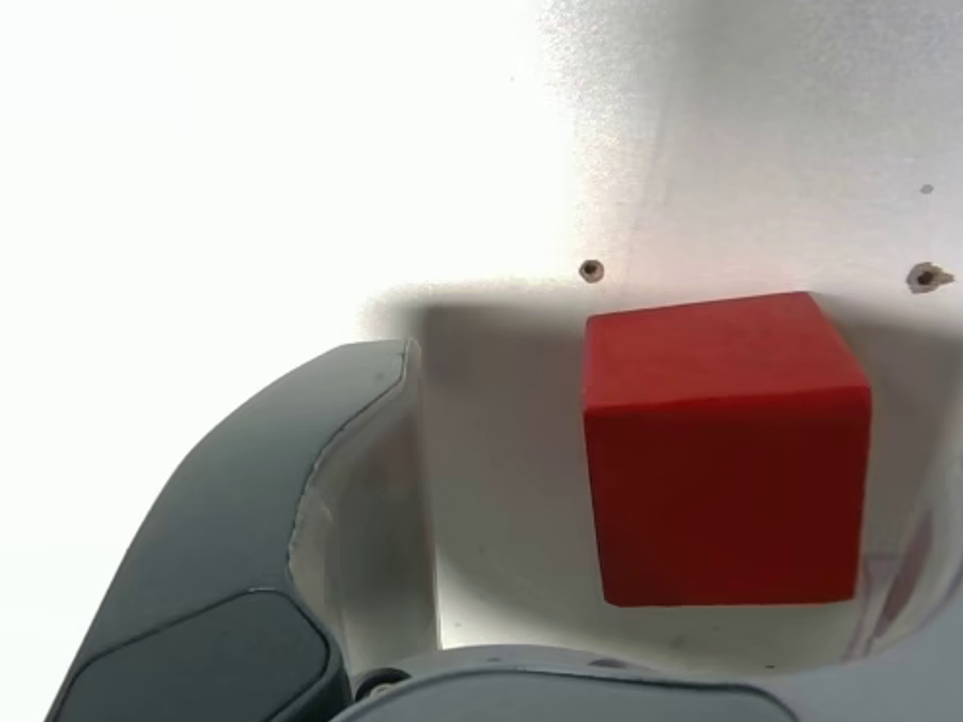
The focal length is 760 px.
| object width the red cube near [725, 412] (m) | 0.04 |
